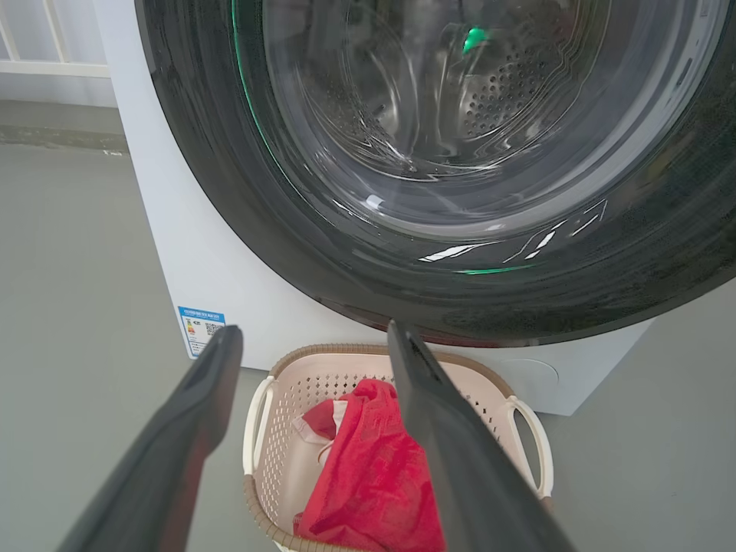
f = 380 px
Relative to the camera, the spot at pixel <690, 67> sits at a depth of 259 mm.
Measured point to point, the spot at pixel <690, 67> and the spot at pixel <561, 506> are 460 mm apart.
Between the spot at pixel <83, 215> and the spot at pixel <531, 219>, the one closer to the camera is the spot at pixel <531, 219>.
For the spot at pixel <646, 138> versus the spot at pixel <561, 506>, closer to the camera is the spot at pixel <646, 138>.
